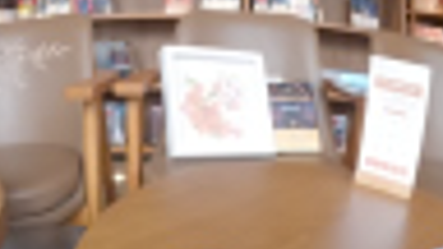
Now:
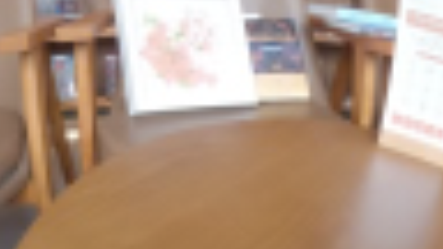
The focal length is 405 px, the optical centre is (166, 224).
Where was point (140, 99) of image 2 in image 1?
[178, 145]
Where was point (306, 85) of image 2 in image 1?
[318, 139]
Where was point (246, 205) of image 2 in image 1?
[241, 214]
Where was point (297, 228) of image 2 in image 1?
[273, 228]
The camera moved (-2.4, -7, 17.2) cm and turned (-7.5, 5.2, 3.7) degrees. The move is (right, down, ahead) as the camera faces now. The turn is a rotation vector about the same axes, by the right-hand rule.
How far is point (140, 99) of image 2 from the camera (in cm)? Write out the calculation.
Match in image 1: (178, 145)
Lens distortion: too large to triangulate
Estimated depth ≈ 76.5 cm
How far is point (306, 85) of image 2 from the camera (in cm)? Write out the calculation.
Match in image 1: (318, 139)
Lens distortion: too large to triangulate
Estimated depth ≈ 87.7 cm
